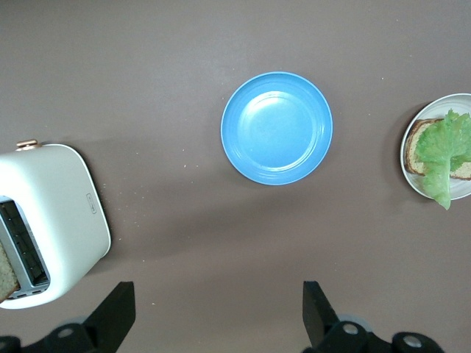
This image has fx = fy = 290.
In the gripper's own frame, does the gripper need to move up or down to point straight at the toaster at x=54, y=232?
down

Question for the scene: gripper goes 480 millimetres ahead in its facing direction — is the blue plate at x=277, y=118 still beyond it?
no

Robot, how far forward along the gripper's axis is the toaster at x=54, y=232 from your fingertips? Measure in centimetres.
23.2

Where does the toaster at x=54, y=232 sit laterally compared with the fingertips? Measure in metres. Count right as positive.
-0.248

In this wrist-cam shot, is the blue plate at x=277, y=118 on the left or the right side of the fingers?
right

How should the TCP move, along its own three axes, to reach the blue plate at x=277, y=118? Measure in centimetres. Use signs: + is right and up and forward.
[8.0, 14.2, 36.2]

